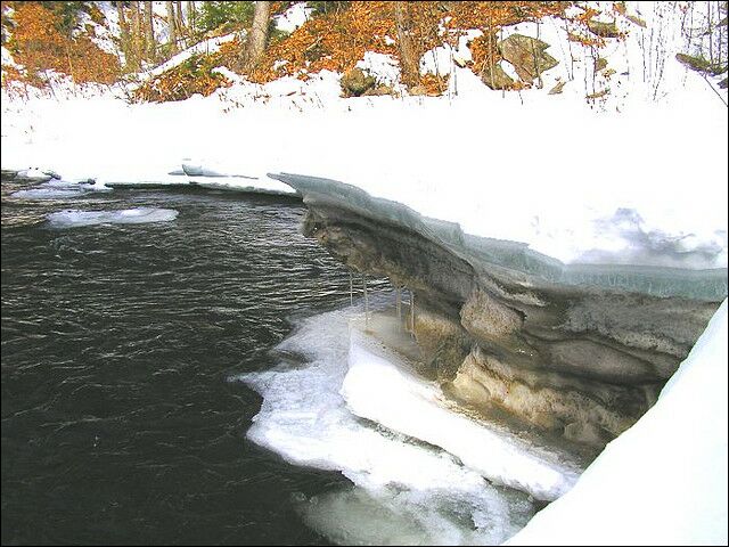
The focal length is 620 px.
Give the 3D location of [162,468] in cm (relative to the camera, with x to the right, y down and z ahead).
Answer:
(-150, 144, 457)

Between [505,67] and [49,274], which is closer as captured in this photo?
[49,274]

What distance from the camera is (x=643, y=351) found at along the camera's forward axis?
14.0ft

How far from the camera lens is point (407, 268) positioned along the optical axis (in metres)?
6.29

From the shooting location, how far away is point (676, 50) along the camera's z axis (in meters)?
7.55

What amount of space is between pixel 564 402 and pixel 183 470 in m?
3.00

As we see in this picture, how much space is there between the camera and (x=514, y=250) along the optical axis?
405 cm

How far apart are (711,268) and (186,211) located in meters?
10.6

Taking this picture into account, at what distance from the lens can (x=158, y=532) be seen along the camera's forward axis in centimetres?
337

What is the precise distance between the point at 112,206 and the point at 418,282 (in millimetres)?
7675

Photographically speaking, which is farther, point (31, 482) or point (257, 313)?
point (257, 313)

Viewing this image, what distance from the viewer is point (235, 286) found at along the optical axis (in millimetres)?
8703

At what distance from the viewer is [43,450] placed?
4.56 meters

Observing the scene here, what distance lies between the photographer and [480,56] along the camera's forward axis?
10438mm

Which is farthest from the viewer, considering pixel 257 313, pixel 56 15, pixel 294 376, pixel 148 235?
pixel 148 235

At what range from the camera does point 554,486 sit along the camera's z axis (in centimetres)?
443

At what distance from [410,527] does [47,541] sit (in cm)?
209

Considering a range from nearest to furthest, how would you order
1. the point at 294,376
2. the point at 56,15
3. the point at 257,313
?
the point at 56,15, the point at 294,376, the point at 257,313

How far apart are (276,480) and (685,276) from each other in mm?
3123

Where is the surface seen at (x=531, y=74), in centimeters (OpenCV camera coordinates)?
(286, -341, 1059)

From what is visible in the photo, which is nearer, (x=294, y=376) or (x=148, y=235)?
(x=294, y=376)

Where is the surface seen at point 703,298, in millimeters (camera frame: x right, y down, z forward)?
(2014, 146, 3670)

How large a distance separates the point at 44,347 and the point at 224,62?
1368 centimetres
